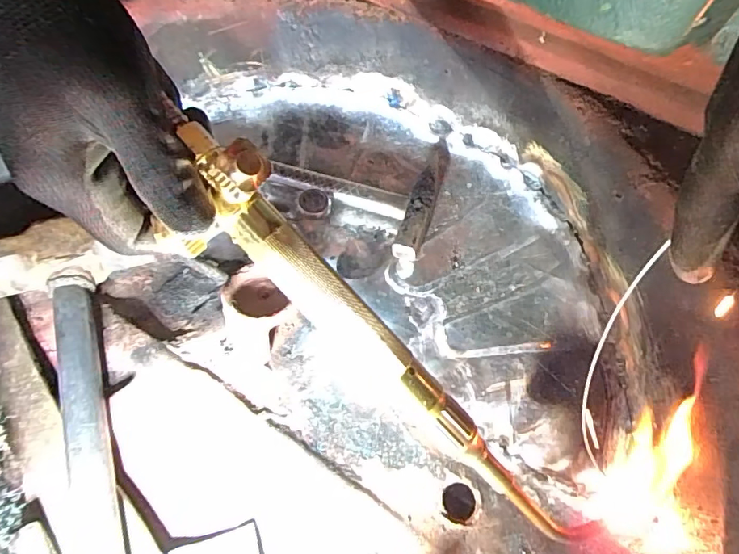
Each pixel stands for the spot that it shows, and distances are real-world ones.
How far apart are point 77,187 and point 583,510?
35.7cm

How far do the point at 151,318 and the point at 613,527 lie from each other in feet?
1.224

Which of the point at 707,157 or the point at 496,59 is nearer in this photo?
the point at 707,157

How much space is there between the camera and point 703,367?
0.281m

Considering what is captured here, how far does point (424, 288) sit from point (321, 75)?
0.836ft

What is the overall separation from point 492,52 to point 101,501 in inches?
17.26

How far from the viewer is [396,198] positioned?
455mm

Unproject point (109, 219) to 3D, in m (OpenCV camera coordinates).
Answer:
(-0.119, -0.027, 0.237)

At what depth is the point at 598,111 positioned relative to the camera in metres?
0.365

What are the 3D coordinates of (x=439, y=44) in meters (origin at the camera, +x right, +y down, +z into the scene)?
(0.065, -0.212, 0.438)

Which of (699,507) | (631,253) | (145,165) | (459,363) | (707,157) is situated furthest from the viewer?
(459,363)

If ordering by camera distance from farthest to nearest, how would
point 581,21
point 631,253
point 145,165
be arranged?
1. point 631,253
2. point 581,21
3. point 145,165

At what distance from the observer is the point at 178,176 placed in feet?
0.749

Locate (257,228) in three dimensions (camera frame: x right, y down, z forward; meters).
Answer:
(-0.055, -0.025, 0.253)

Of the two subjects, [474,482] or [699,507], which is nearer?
[699,507]

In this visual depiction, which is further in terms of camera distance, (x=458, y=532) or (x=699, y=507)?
(x=458, y=532)

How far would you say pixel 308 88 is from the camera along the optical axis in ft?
1.731

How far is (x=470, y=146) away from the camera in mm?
490

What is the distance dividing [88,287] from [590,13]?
431 millimetres

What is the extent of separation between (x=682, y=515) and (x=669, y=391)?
78 mm

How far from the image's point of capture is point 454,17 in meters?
0.411

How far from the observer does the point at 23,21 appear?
0.193 m

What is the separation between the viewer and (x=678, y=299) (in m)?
0.306
